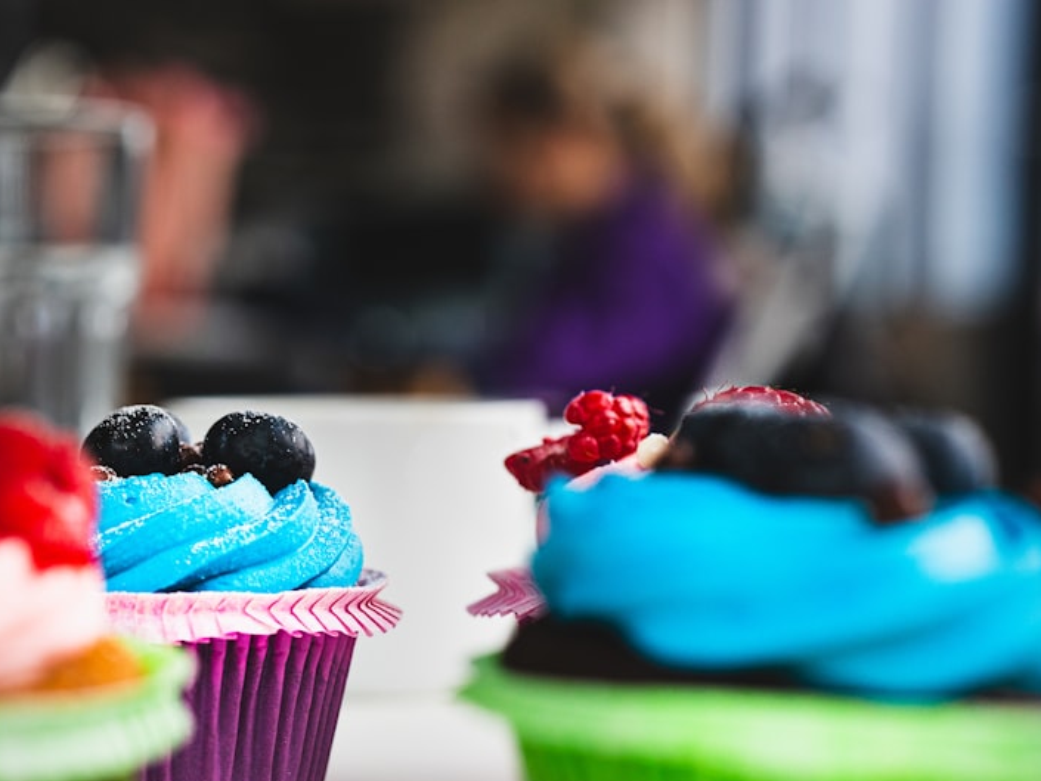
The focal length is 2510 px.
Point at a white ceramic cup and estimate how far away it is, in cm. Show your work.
Location: (417, 514)
Endpoints: (363, 399), (479, 653)
Span in pixels = sqrt((479 - 363)^2 + (653 - 399)^2) = 279 px
Real span ≈ 6.5 cm
Depth = focal length * real span / span in pixels = 2510 * 6.5 / 279 = 58.5 cm
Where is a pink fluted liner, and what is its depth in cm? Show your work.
Location: (253, 611)
Endpoints: (111, 617), (397, 609)
Span in pixels = sqrt((397 - 111)^2 + (617 - 609)^2) = 286 px
Real span ≈ 5.5 cm
Depth = focal length * real span / span in pixels = 2510 * 5.5 / 286 = 48.3 cm
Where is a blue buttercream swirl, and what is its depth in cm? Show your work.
Location: (223, 535)
Endpoints: (99, 529), (359, 541)
Span in pixels = sqrt((359 - 99)^2 + (541 - 529)^2) = 260 px
Real span ≈ 4.9 cm
Depth = focal length * real span / span in pixels = 2510 * 4.9 / 260 = 47.3 cm
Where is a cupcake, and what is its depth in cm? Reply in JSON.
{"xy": [235, 610], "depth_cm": 47.9}
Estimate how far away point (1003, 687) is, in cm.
38.2
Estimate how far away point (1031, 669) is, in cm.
38.0
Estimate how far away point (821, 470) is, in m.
0.383
